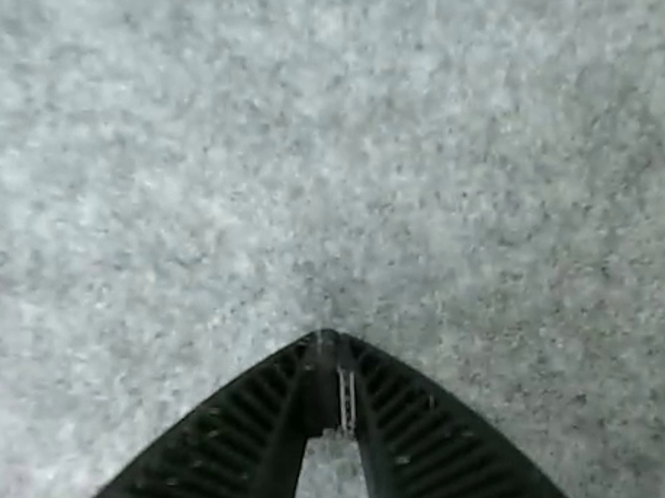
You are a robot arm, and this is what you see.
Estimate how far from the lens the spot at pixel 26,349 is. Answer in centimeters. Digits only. 14.3
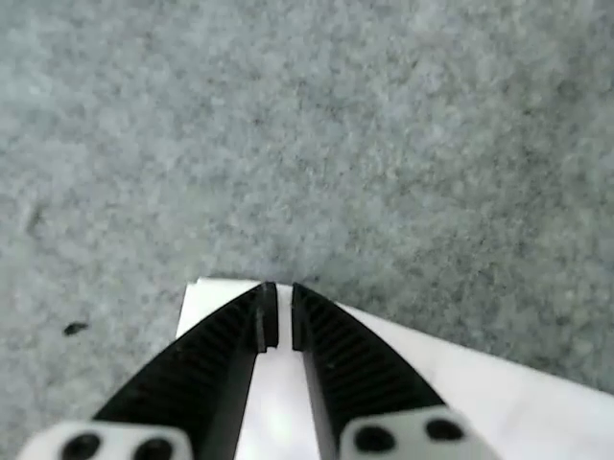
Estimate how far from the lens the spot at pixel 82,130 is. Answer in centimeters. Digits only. 10.9
